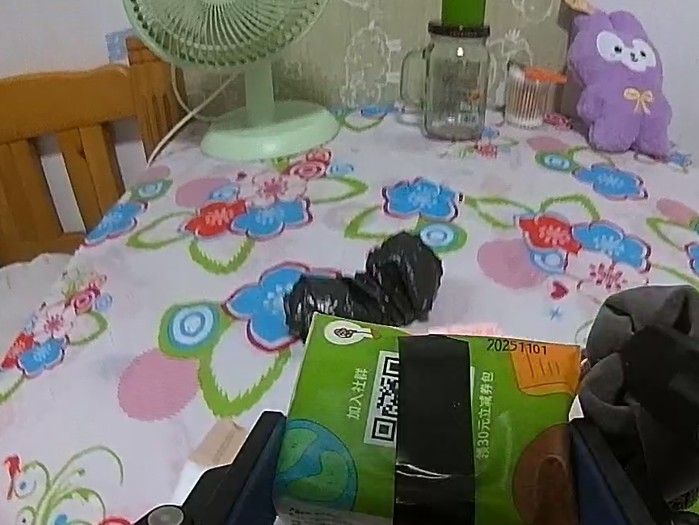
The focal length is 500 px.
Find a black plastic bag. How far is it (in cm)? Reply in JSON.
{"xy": [371, 285], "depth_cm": 30.5}
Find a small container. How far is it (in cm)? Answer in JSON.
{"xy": [528, 99], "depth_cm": 60.8}
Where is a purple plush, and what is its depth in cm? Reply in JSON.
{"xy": [621, 83], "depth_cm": 55.4}
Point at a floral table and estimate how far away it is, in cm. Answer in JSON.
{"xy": [338, 213], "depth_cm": 42.8}
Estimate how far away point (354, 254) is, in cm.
37.9
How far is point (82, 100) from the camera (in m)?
0.569
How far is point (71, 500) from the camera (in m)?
0.197
